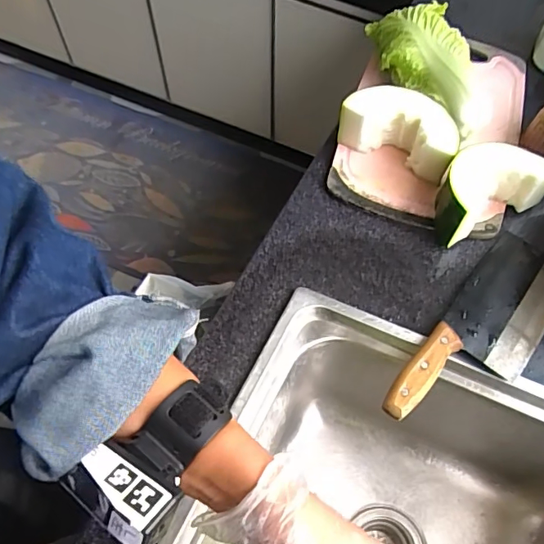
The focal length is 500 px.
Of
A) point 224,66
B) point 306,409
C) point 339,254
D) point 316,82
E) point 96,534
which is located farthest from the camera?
point 224,66

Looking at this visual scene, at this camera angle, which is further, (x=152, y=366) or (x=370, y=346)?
(x=370, y=346)

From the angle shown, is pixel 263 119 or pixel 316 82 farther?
pixel 263 119

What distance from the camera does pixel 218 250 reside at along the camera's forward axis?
162.6 centimetres

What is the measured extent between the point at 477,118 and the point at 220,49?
3.451ft

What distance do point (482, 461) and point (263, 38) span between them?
1.22m

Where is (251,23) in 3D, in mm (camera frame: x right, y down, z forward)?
(-47, -648, 1395)

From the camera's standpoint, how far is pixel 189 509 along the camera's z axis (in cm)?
43.7

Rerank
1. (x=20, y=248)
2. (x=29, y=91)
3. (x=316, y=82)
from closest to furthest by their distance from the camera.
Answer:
(x=20, y=248)
(x=316, y=82)
(x=29, y=91)

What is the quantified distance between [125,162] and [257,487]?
1.67 meters

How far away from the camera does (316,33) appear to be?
1.30 metres

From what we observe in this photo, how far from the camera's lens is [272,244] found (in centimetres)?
61.3

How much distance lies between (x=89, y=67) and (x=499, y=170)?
161.4 cm

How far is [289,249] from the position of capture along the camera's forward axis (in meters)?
0.61

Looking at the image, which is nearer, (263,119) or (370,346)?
(370,346)

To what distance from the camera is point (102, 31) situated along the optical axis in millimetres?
1689

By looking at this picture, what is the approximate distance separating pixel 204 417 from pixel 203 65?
150.0 centimetres

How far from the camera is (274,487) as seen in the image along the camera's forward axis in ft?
0.85

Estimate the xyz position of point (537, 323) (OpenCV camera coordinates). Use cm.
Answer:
(30.0, 5.9, 53.4)

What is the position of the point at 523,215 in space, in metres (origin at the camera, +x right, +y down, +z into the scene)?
(0.338, -0.073, 0.649)

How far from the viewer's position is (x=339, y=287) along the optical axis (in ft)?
1.90

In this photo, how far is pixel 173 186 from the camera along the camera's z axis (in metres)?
1.70

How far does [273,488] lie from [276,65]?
1390 mm
